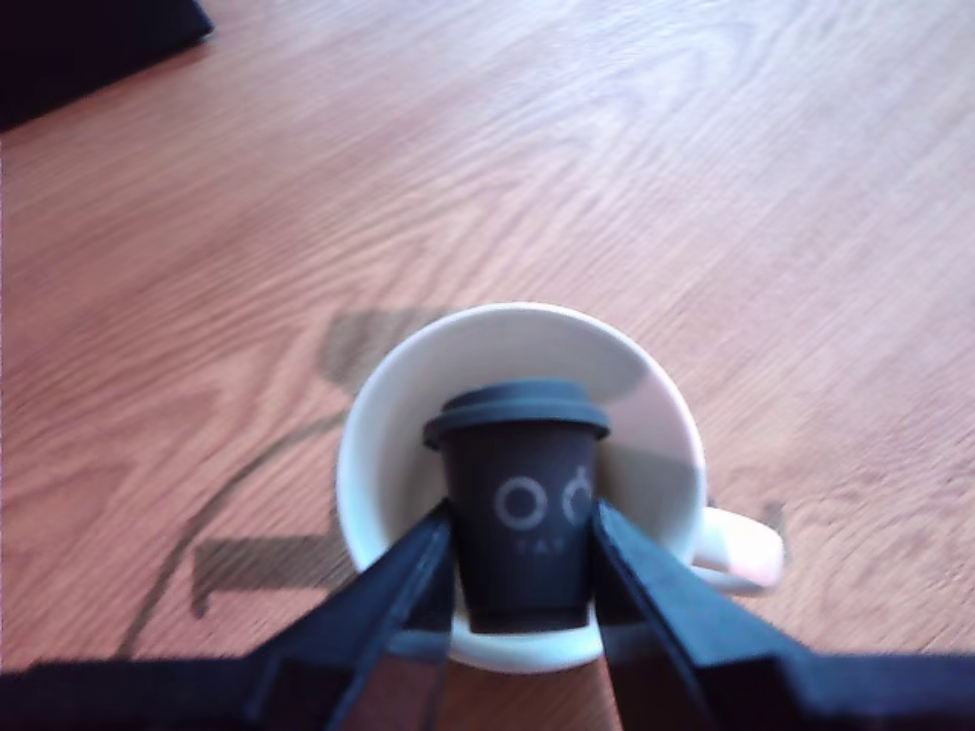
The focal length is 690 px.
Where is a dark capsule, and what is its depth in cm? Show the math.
Pixel: (517, 466)
Edges: (516, 381), (516, 632)
Size in the image = 632 - 381 = 251 px
True size ≈ 4.1 cm
Distance from the camera = focal length × true size / size in the image = 690 × 4.1 / 251 = 11.3 cm
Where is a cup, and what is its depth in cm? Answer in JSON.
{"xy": [361, 440], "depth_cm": 15.9}
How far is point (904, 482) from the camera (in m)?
0.237
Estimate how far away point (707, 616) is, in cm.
8.7
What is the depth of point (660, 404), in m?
0.164
